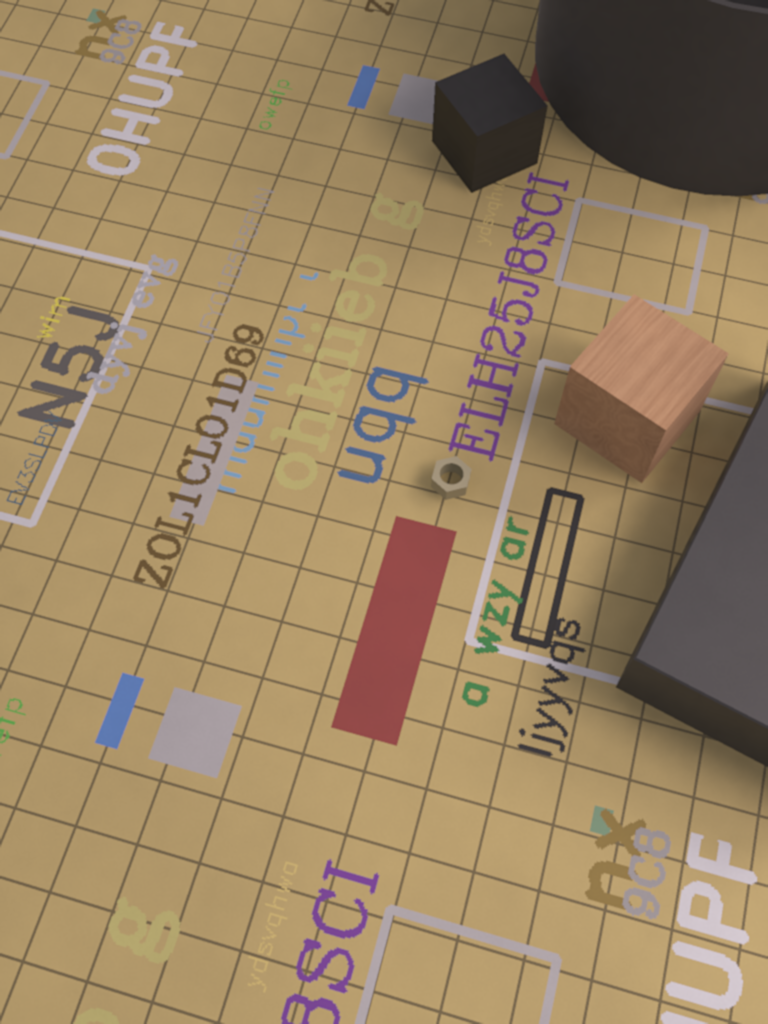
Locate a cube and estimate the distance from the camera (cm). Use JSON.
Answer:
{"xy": [488, 122], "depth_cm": 55.5}

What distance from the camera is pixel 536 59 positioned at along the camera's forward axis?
0.623 m

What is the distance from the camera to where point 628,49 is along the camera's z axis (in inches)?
20.92

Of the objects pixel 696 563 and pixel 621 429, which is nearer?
pixel 696 563

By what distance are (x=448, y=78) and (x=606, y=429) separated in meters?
0.201

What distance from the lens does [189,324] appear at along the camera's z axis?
55.2 cm

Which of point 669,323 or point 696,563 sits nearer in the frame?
point 696,563

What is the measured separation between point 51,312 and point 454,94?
22.4 cm

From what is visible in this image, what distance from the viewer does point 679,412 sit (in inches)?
18.71

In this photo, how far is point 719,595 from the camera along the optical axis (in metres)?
0.451

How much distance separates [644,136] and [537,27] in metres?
0.104

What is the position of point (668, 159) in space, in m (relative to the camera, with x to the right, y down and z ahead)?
(0.143, -0.177, 0.573)

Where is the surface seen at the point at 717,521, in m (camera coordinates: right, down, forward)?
(0.136, 0.004, 0.465)

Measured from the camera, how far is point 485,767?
460mm

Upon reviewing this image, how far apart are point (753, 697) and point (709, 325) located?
0.201m

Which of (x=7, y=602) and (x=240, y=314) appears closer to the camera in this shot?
(x=7, y=602)

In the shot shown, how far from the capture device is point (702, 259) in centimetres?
57.0

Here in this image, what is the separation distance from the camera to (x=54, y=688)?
0.474 m

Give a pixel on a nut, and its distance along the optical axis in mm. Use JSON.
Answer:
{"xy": [455, 468], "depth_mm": 514}
